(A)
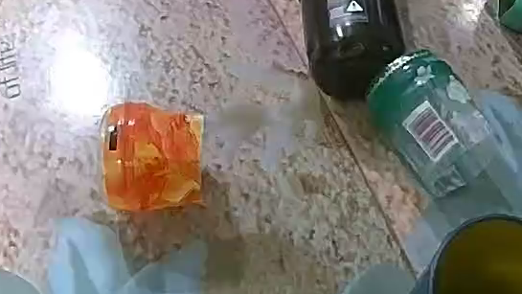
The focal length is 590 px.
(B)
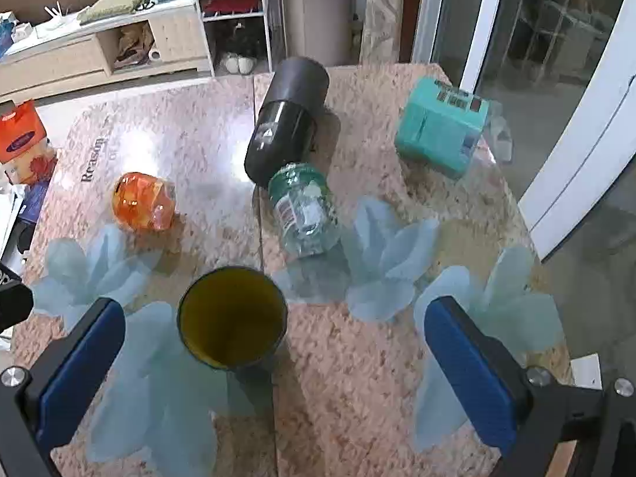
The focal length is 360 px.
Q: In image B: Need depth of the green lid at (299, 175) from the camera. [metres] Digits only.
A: 0.356
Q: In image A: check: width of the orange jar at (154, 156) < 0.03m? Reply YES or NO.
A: NO
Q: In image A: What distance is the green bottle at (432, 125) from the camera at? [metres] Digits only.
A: 0.346
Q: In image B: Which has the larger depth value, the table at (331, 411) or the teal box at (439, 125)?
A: teal box
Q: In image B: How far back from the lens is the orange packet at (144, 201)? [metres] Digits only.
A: 0.361
